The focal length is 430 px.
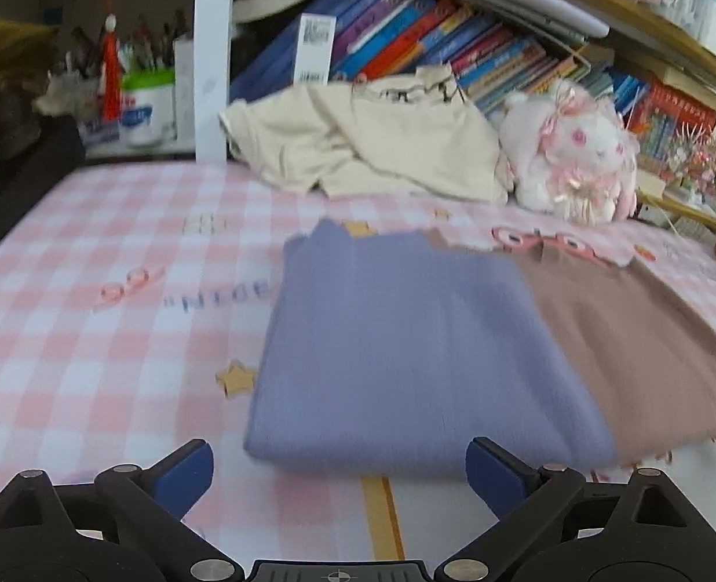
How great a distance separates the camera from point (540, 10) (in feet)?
1.39

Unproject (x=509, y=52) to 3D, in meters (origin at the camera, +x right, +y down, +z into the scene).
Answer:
(0.211, -0.338, 0.515)

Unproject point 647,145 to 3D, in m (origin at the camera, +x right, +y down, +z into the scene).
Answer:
(0.497, -0.265, 0.596)

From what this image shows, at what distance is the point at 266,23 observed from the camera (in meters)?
0.50

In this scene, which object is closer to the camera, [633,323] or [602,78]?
[633,323]

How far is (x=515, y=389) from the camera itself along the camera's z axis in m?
0.24

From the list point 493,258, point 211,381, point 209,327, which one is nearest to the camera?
point 211,381

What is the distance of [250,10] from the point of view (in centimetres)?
42.2

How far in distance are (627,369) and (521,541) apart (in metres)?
0.27

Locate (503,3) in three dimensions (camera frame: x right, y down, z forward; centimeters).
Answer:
(18.4, -36.9, 44.0)

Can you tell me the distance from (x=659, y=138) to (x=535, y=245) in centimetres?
44.6

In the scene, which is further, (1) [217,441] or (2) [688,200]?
(2) [688,200]

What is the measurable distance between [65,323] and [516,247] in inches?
15.87

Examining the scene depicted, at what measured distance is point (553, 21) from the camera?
443 millimetres

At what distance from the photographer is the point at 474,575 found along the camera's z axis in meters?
0.06

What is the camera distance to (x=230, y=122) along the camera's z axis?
42.9cm

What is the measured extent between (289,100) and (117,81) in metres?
0.23

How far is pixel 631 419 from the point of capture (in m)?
0.23

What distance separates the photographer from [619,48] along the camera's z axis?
22.76 inches

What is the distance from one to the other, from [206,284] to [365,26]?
407 millimetres

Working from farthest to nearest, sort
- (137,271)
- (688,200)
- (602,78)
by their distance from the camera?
(688,200), (602,78), (137,271)

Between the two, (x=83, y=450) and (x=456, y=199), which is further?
(x=456, y=199)

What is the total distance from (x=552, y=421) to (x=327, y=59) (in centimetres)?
44.1
